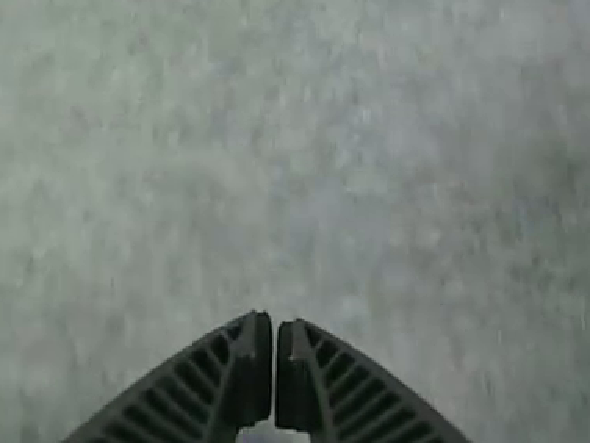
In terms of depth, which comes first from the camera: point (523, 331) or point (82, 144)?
point (523, 331)

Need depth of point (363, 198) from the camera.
0.367m

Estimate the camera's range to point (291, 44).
0.409m

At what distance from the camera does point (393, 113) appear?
0.384m

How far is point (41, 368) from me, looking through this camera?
0.352m

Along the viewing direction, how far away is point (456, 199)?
0.360m

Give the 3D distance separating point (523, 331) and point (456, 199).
0.075m

